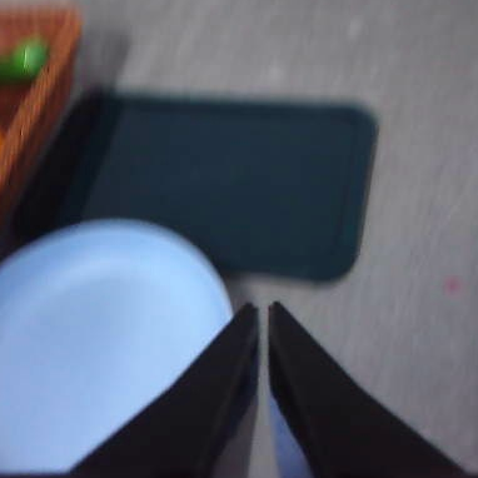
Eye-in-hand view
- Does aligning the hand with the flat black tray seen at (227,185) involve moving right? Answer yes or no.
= No
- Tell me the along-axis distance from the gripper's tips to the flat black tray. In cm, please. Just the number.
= 29
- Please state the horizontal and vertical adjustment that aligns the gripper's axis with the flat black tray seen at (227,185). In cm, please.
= 3 to the left, 8 down
